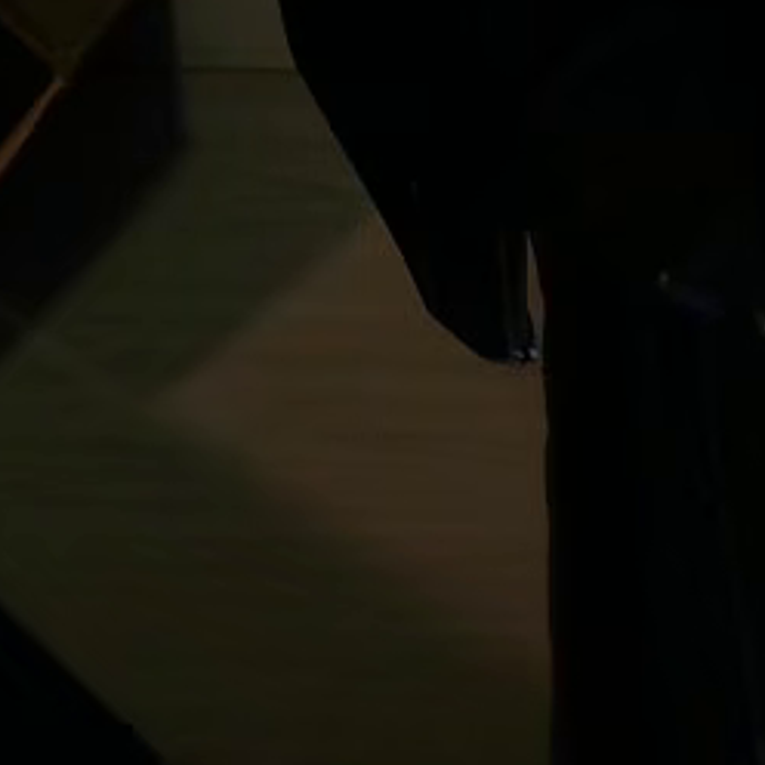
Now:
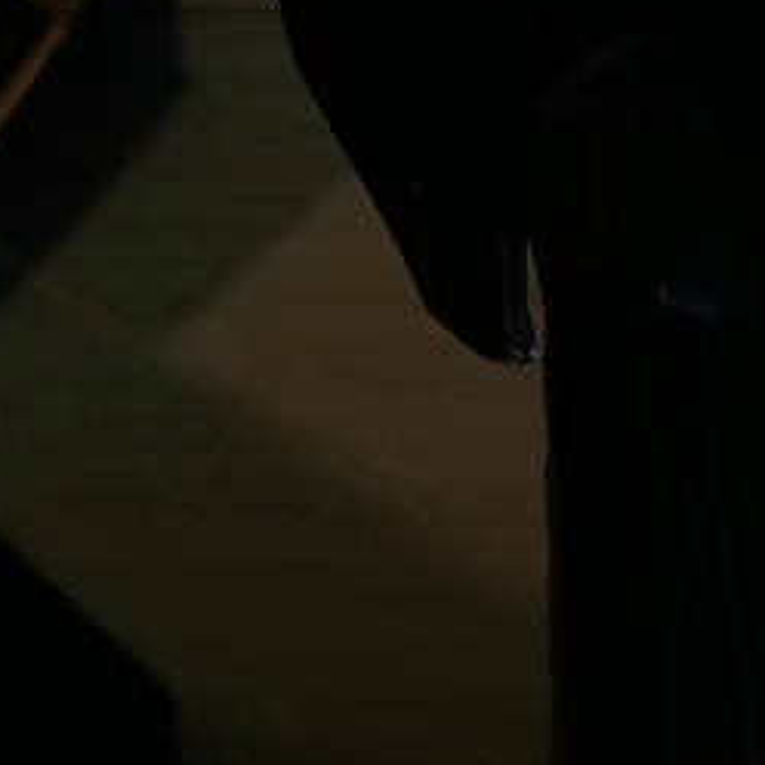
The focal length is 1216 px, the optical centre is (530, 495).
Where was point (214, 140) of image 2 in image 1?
[213, 197]
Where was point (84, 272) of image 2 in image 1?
[81, 329]
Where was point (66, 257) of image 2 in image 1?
[63, 313]
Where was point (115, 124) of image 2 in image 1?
[115, 182]
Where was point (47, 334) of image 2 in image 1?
[42, 391]
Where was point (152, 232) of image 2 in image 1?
[149, 289]
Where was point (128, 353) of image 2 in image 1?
[122, 410]
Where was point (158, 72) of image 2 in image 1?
[159, 130]
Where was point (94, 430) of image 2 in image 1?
[87, 488]
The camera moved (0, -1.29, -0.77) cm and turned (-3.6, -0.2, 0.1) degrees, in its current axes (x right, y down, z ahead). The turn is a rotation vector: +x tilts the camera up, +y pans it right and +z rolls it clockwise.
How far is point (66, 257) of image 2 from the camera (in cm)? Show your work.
In image 1: (63, 313)
Lens distortion: small
Corrected for the turn = (63, 313) rotated by (3.6, 0.2, -0.1) degrees = (62, 235)
Shift in y = 235 - 257 = -22 px
Pixels from centre = 235 - 495 = -260 px
Depth = (focal length × move down - pixels from centre × move ahead) / shift = (1216 × (-1.29) - (-260) × (-0.77)) / (-22) = (-1568.64 - 200.2) / (-22) = -1768.84 / (-22) = 80.4 cm
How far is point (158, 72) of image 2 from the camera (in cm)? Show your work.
In image 1: (159, 130)
Lens distortion: small
Corrected for the turn = (159, 130) rotated by (3.6, 0.2, -0.1) degrees = (155, 46)
Shift in y = 46 - 72 = -26 px
Pixels from centre = 46 - 495 = -449 px
Depth = (focal length × move down - pixels from centre × move ahead) / shift = (1216 × (-1.29) - (-449) × (-0.77)) / (-26) = (-1568.64 - 345.73) / (-26) = -1914.37 / (-26) = 73.6 cm
